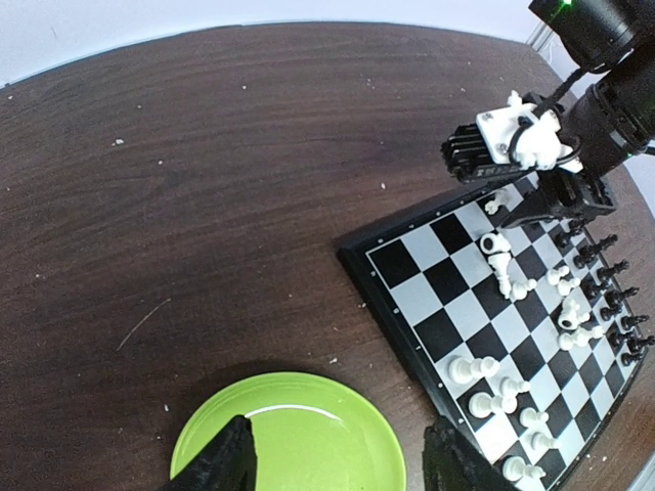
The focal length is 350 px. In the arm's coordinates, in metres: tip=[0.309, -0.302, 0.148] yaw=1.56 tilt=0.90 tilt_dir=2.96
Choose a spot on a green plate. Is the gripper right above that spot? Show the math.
Green plate: pixel (323, 439)
Going straight down, the gripper lands at: (297, 421)
Gap right in the image ≈ 0.017 m
Gap up in the image ≈ -0.012 m
Image right, in the arm's axes = (cos(yaw), sin(yaw)) = (cos(1.56), sin(1.56)) = (0.011, 1.000)
Image up, in the arm's axes = (-sin(yaw), cos(yaw)) = (-1.000, 0.011)
Move = gap right × image right + gap up × image up = 0.017 × (0.011, 1.000) + (-0.012) × (-1.000, 0.011) = (0.012, 0.017) m
New position = tip + move = (0.309, -0.302) + (0.012, 0.017) = (0.321, -0.285) m
Length of the move = √(0.012² + 0.017²) = 0.021 m
Lined up (within 0.02 m)? 0.021 ≥ 0.02, so no
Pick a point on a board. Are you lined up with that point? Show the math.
Board: pixel (420, 270)
Going straight down, the gripper lands at: (297, 421)
Gap right in the image ≈ 0.087 m
Gap up in the image ≈ 0.111 m
Image right, in the arm's axes = (cos(yaw), sin(yaw)) = (cos(1.56), sin(1.56)) = (0.011, 1.000)
Image up, in the arm's axes = (-sin(yaw), cos(yaw)) = (-1.000, 0.011)
Move = gap right × image right + gap up × image up = 0.087 × (0.011, 1.000) + 0.111 × (-1.000, 0.011) = (-0.110, 0.088) m
New position = tip + move = (0.309, -0.302) + (-0.110, 0.088) = (0.199, -0.214) m
Length of the move = √((-0.110)² + 0.088²) = 0.141 m
Lined up (within 0.02 m)? 0.141 ≥ 0.02, so no
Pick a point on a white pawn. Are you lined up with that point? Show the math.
White pawn: pixel (463, 370)
Going straight down, the gripper lands at: (297, 421)
Gap right in the image ≈ 0.114 m
Gap up in the image ≈ 0.033 m
Image right, in the arm's axes = (cos(yaw), sin(yaw)) = (cos(1.56), sin(1.56)) = (0.011, 1.000)
Image up, in the arm's axes = (-sin(yaw), cos(yaw)) = (-1.000, 0.011)
Move = gap right × image right + gap up × image up = 0.114 × (0.011, 1.000) + 0.033 × (-1.000, 0.011) = (-0.032, 0.114) m
New position = tip + move = (0.309, -0.302) + (-0.032, 0.114) = (0.277, -0.188) m
Length of the move = √((-0.032)² + 0.114²) = 0.118 m
Lined up (within 0.02 m)? 0.118 ≥ 0.02, so no
